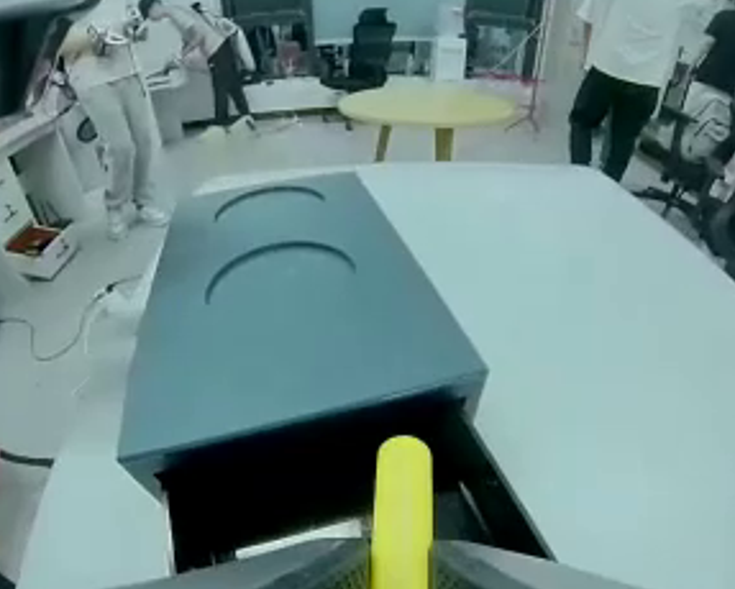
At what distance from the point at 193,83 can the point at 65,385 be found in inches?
138.49

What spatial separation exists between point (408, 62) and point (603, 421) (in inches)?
189.14

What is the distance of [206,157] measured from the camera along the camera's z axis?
329.6 centimetres

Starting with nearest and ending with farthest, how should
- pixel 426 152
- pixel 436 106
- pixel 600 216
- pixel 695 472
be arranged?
pixel 695 472 → pixel 600 216 → pixel 436 106 → pixel 426 152

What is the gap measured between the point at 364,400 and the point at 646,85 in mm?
2380

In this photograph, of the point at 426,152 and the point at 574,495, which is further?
the point at 426,152

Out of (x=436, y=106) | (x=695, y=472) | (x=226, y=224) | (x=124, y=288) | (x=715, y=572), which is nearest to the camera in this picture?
(x=715, y=572)

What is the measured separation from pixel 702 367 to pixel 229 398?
0.32m

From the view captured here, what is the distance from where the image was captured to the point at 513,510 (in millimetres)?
124

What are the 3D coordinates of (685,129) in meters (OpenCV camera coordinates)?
(1.780, -1.017, 1.771)

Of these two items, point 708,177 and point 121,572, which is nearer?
point 121,572

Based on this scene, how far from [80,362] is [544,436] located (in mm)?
1740

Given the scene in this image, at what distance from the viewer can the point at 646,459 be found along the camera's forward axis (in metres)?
0.18

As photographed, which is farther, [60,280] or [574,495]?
[60,280]

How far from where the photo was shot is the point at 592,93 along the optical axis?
74.02 inches

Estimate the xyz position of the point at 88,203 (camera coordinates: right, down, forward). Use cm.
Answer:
(-203.8, -71.2, 255.6)

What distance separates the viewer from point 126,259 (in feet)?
6.45

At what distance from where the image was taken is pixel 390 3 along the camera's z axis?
3.82 metres

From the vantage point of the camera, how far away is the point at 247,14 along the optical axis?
3800 millimetres

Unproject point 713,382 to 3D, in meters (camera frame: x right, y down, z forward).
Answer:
(0.256, 0.058, 0.219)

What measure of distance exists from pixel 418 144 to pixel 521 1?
2435 millimetres

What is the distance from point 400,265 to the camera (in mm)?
215

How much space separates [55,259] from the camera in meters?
1.90
